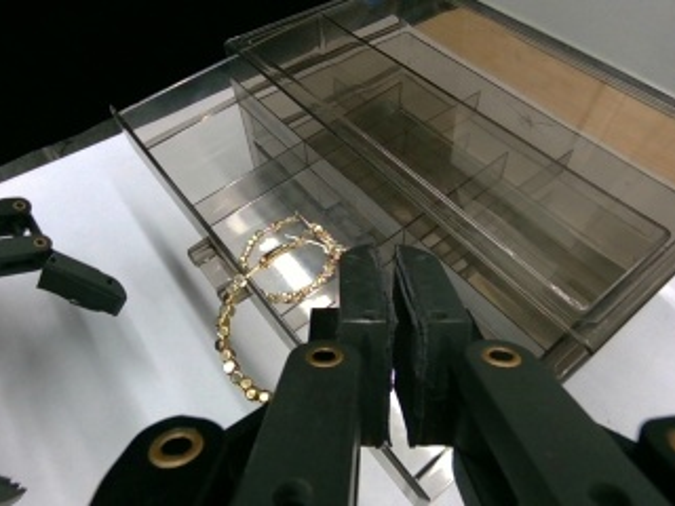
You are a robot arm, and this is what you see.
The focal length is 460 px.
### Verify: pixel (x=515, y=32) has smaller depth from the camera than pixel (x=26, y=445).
no

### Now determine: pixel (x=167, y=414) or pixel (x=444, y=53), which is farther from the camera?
Pixel (x=444, y=53) is deeper.

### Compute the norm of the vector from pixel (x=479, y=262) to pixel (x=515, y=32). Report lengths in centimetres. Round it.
18cm

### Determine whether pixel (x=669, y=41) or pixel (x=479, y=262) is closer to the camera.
Pixel (x=479, y=262) is the nearer one.

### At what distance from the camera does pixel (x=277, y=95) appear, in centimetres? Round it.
Estimated at 24cm.

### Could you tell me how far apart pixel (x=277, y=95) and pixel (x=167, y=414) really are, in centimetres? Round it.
About 18cm.

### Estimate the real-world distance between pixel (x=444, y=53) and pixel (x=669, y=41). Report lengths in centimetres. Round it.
Roughly 126cm.

